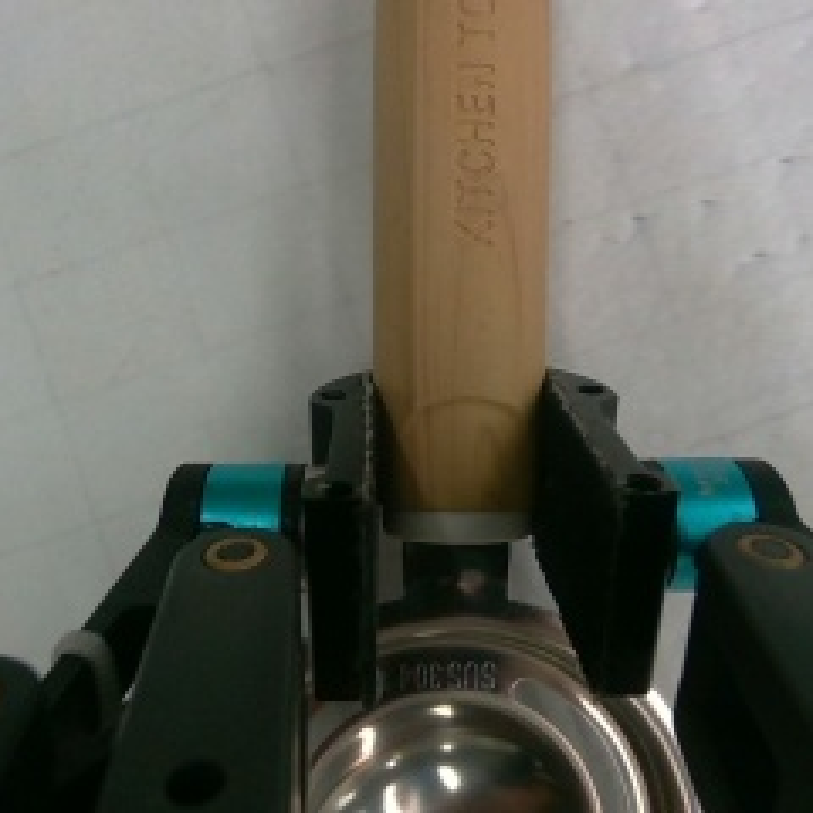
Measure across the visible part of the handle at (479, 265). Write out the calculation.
Real span: about 2.0 cm
Opposite edges: (374, 265), (547, 265)
Span in pixels = 547 - 374 = 173 px
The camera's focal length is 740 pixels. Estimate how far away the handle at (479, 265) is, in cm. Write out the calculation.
Depth = focal length * real span / span in pixels = 740 * 2.0 / 173 = 8.6 cm
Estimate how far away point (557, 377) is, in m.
0.09
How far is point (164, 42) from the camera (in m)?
0.12
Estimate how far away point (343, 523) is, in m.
0.07
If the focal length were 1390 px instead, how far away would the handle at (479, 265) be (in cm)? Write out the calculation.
Depth = focal length * real span / span in pixels = 1390 * 2.0 / 173 = 16.1 cm
